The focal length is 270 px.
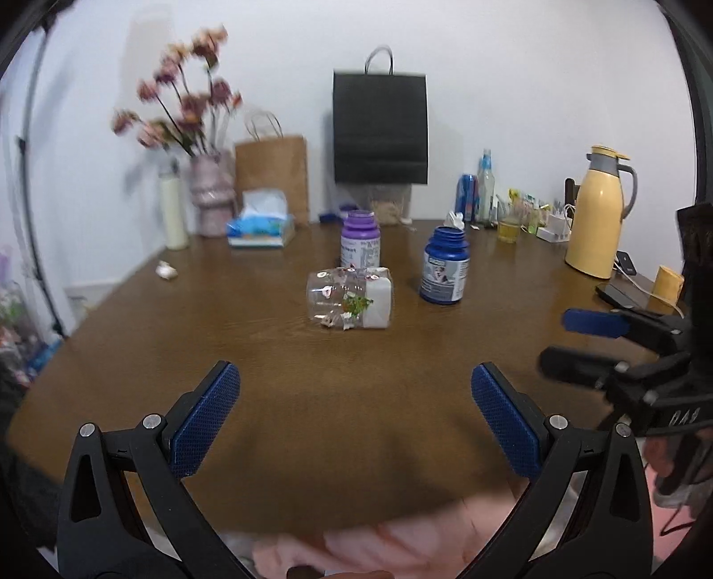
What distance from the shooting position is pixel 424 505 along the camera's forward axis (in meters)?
0.12

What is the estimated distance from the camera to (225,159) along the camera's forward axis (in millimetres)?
612

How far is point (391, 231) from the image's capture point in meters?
0.70

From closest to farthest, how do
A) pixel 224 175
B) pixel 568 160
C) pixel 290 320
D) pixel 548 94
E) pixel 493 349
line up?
pixel 493 349, pixel 290 320, pixel 224 175, pixel 548 94, pixel 568 160

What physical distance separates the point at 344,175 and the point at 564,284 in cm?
57.2

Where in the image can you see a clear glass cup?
(350,298)

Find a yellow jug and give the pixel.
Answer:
(598, 218)

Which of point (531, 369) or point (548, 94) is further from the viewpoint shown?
point (548, 94)

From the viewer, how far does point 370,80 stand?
0.56 metres

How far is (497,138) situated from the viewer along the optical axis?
780mm

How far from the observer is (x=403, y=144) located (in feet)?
2.09

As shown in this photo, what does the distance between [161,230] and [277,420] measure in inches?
32.54

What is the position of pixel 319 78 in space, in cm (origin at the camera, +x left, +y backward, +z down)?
(10.0, -62.5, -59.0)

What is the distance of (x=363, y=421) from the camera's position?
7.53 inches

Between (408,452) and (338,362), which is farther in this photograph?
(338,362)

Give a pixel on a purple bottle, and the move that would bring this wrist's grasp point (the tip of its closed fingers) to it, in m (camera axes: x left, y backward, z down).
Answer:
[360,239], offset (-0.010, -0.272, -0.099)

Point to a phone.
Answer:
[620, 294]

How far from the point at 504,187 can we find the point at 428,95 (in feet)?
1.43

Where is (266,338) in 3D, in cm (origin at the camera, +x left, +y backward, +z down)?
(9.6, -28.4, 6.0)

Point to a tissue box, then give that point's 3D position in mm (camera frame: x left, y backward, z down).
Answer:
[260, 220], at (206, -568, -139)

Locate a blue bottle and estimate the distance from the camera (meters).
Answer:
(443, 266), 0.335 meters

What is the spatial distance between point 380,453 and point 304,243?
0.50 metres

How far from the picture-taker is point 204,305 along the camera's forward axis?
13.55 inches
